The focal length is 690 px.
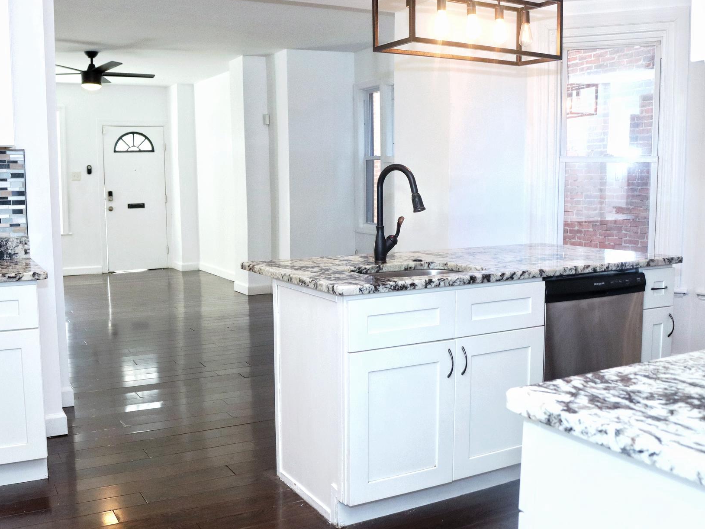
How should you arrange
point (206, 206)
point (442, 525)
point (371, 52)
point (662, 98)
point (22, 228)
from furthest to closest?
1. point (206, 206)
2. point (371, 52)
3. point (662, 98)
4. point (22, 228)
5. point (442, 525)

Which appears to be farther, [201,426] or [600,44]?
[600,44]

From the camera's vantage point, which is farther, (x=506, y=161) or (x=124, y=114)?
(x=124, y=114)

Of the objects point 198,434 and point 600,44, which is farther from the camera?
point 600,44

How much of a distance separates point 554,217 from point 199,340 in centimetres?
280

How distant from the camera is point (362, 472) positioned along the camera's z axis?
2.46m

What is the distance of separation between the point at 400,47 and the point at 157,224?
554 cm

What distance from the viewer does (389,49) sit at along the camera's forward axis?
2824 millimetres

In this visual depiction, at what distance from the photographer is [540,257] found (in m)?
3.25

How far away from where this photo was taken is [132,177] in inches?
369

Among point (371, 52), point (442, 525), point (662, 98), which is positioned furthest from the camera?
point (371, 52)

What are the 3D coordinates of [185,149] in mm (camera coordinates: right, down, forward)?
(-2252, -1559, 9305)

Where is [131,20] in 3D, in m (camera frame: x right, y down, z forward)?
(-1.77, -1.95, 5.49)

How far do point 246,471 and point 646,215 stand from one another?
285 cm

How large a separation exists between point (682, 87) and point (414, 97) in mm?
1567

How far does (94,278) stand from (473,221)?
6048 mm

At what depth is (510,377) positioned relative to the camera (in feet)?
9.16

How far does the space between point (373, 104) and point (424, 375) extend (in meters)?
4.95

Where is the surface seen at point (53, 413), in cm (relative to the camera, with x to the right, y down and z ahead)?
(-149, 75, 343)

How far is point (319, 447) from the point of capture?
2.59 meters

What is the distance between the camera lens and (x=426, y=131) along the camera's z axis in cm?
442

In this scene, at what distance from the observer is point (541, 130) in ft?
14.7

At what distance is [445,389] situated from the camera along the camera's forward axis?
2.61 meters
